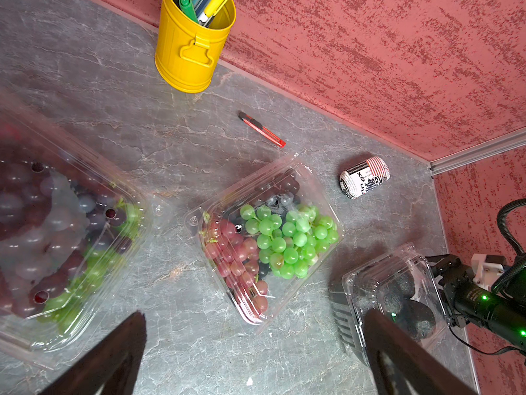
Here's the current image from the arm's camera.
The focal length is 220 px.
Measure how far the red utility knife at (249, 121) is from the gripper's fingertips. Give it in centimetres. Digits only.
35.0
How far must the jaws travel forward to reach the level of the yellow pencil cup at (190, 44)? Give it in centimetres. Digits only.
26.9
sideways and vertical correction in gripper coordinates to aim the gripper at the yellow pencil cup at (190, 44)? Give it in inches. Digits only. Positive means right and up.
(-3.2, 4.8)
